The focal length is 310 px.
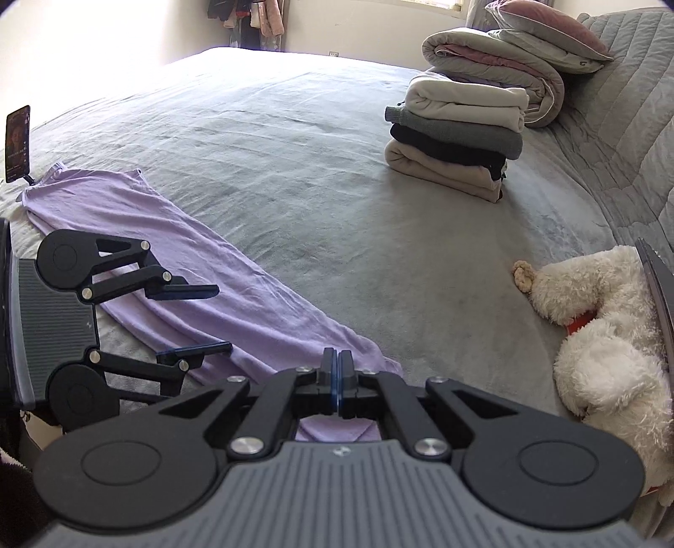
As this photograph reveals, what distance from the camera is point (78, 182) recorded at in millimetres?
409

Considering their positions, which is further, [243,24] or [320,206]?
[243,24]

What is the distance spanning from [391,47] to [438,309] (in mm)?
2621

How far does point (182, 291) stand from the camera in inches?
8.17

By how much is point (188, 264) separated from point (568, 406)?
39.9cm

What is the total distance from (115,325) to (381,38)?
274.1 centimetres

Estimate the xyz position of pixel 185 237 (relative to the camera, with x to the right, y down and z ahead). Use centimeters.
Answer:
(-17.7, -5.0, 33.2)

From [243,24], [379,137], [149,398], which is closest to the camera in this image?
[149,398]

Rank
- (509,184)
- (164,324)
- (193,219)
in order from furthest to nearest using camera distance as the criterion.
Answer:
(509,184) → (193,219) → (164,324)

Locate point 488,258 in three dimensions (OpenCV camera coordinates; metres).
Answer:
(0.180, -0.026, 0.348)

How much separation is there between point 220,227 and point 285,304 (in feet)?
0.47

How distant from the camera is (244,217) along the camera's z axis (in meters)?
0.36

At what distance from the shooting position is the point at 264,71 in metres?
1.01

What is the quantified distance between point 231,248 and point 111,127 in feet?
2.29

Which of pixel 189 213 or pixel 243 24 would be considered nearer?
pixel 189 213

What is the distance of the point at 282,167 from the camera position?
0.46 metres

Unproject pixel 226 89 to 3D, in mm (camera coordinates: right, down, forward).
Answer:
(-354, -603, 815)

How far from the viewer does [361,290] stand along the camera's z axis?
0.985 feet

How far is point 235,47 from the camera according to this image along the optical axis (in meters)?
2.16

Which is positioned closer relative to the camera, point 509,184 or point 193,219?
point 193,219

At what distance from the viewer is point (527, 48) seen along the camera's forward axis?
662 mm

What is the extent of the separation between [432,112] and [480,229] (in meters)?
0.18

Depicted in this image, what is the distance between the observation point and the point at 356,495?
42 millimetres
